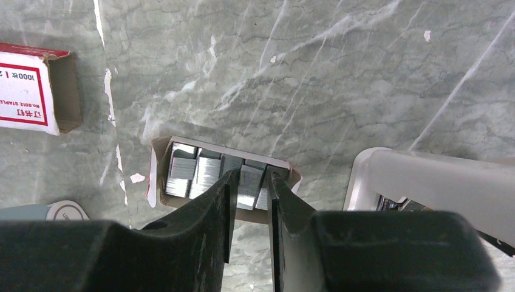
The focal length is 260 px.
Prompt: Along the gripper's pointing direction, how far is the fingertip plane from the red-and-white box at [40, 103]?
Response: 1.0 centimeters from the fingertips.

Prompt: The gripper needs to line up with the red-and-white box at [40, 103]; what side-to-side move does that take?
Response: I'd say 9.7 centimeters left.

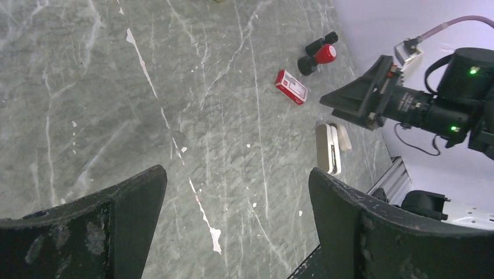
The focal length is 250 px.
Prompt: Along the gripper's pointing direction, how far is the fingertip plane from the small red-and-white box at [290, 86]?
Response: 31.1 centimeters from the fingertips.

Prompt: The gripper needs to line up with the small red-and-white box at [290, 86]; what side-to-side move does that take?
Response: I'd say 9.0 centimeters right.

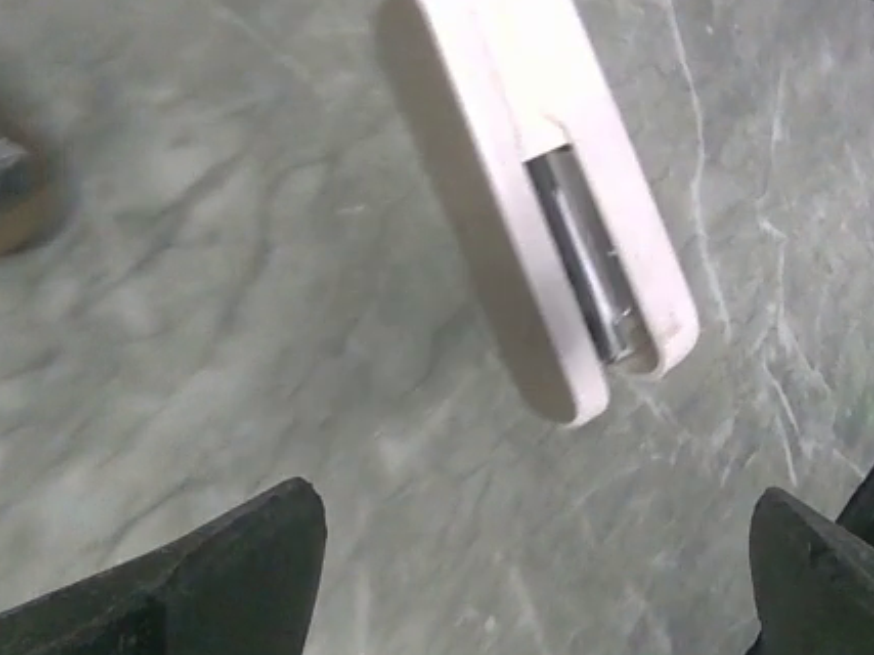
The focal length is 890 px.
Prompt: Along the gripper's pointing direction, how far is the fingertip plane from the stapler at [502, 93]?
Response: 8.5 centimeters from the fingertips.

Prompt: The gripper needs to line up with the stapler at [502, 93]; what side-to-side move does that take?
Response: I'd say 0.9 centimeters left.

